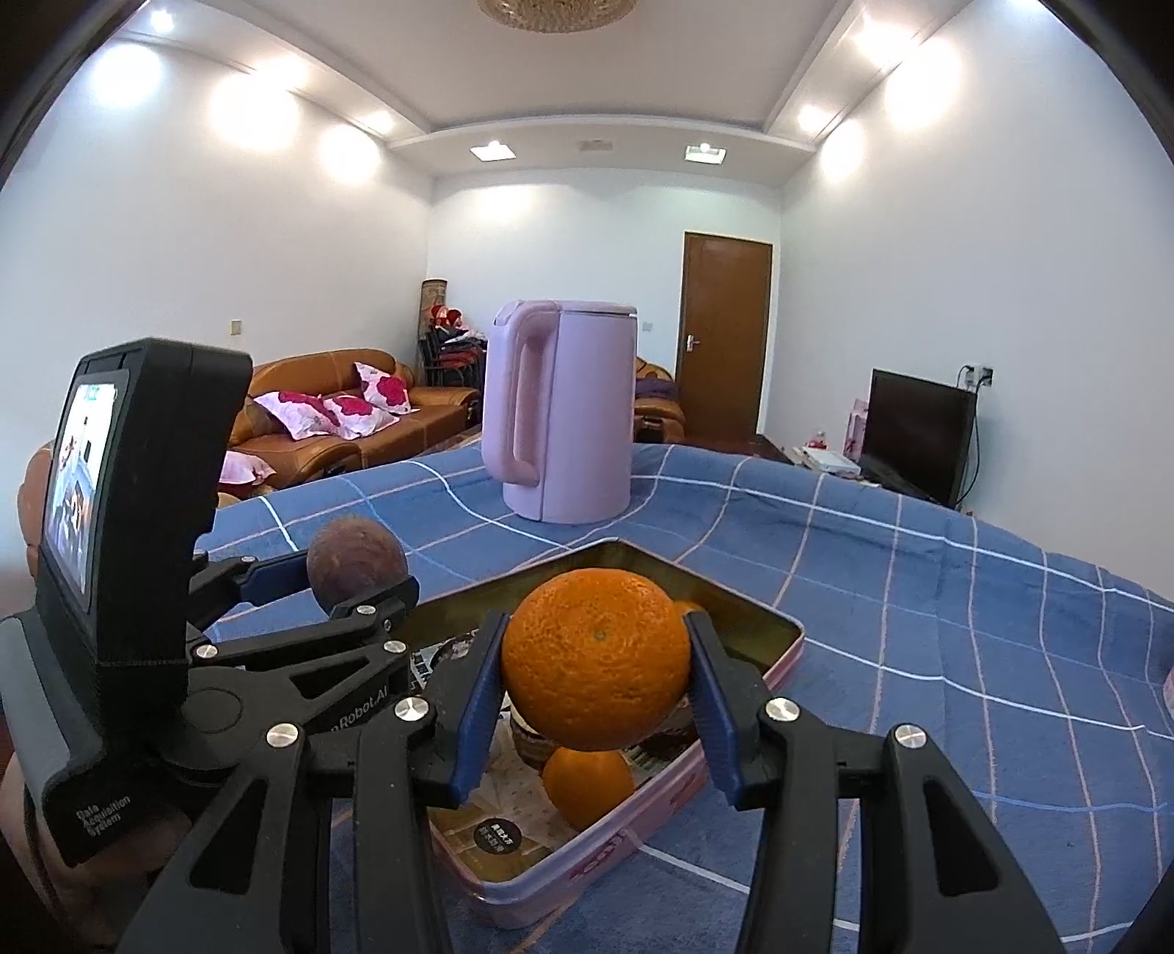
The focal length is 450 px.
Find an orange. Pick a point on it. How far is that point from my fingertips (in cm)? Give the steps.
Where the fingertips would meet: at (595, 629), depth ≈ 12.9 cm
Orange: at (596, 647), depth ≈ 9.2 cm
Forward = object depth - fingertip depth = 9.2 - 12.9 = -3.7 cm
Right of the fingertips ≈ 0.0 cm
Down from the fingertips ≈ -0.6 cm
Distance = √(forward² + right² + down²) = √((-3.7)² + 0.0² + (-0.6)²) = 3.7 cm
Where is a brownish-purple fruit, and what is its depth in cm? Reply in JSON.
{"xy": [352, 558], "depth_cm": 16.6}
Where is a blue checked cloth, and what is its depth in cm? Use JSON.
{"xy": [952, 657], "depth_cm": 23.7}
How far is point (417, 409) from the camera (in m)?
3.019
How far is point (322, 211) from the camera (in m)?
2.349
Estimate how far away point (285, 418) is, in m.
1.835
